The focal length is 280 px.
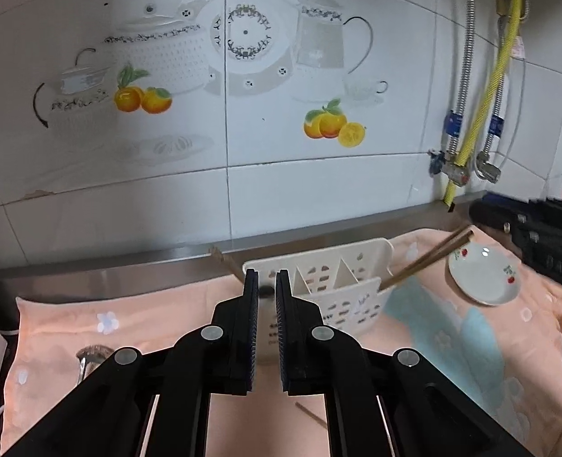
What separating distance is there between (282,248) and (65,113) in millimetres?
339

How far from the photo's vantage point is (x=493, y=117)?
1.336 feet

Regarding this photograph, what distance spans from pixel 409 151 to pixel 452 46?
0.215 meters

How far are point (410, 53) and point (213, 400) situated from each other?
55.0 cm

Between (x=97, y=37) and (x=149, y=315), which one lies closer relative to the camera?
(x=97, y=37)

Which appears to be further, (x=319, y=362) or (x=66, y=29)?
(x=66, y=29)

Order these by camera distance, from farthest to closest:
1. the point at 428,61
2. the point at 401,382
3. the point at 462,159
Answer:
the point at 462,159 → the point at 428,61 → the point at 401,382

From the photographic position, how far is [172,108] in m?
0.270

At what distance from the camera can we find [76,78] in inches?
8.12

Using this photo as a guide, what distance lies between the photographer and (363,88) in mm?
333

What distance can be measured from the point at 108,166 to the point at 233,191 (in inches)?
6.39

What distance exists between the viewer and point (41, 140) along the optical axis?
22.3cm

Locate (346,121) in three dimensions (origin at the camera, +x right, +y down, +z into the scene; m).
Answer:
(0.090, -0.145, 0.354)

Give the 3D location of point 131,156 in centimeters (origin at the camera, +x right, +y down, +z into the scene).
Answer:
(-17.2, -8.2, 28.1)

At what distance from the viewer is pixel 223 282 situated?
0.383m

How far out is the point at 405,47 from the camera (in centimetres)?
31.5

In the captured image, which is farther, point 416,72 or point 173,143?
point 416,72

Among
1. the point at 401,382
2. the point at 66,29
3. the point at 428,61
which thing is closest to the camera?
the point at 401,382

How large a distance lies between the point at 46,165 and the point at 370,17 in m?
0.453

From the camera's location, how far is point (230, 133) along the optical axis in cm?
31.1

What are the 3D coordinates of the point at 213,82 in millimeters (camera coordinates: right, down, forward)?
(-73, -160, 269)

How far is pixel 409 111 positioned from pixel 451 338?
0.376 meters

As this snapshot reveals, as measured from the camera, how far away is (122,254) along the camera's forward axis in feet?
1.128
